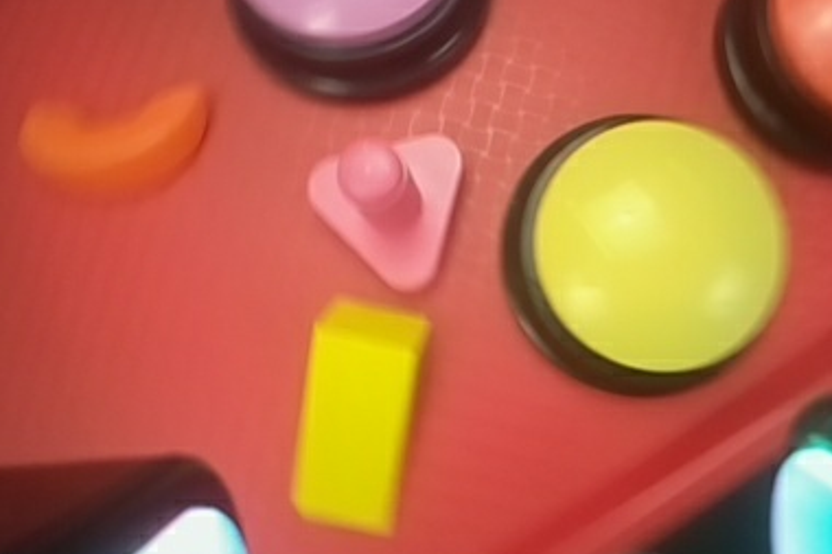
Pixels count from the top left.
Before I do anything, I need to know how wide the small yellow plastic wedge block is. (Unit: meters) Digits only. 0.031
The small yellow plastic wedge block is how far from the camera? (Unit: meters) Digits only. 0.202
For my lab report, what is the width of the yellow button near <660, 237>? (Unit: meters) Digits only. 0.070
What would the small yellow plastic wedge block measure tip to tip? (Unit: meters) Digits only. 0.064
